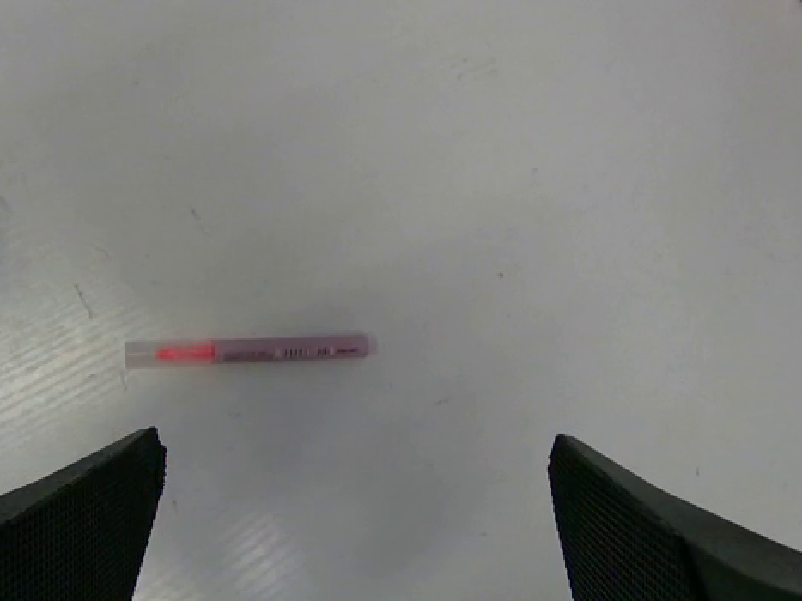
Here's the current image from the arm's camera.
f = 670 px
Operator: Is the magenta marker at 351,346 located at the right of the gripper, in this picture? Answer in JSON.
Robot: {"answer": false}
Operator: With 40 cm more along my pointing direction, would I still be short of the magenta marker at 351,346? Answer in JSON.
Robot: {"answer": false}
